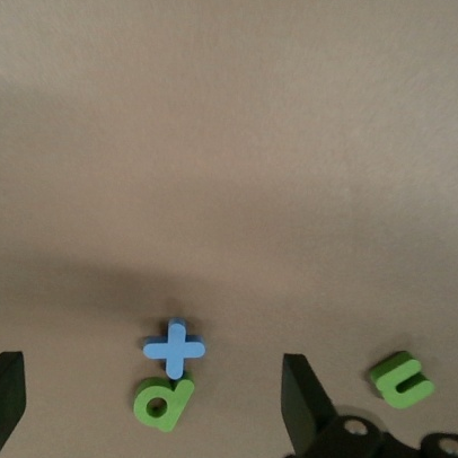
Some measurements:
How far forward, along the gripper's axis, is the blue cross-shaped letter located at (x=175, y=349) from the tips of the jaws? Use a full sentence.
Depth-wise, along the approach, the blue cross-shaped letter located at (x=175, y=349) lies in front of the fingers by 1.9 inches.

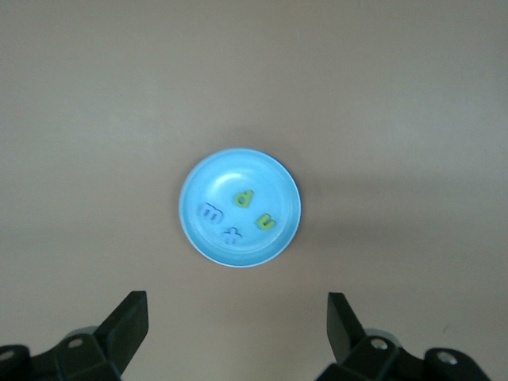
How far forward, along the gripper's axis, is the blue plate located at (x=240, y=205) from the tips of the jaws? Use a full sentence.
Depth-wise, along the approach, the blue plate located at (x=240, y=205) lies in front of the fingers by 14.4 inches.

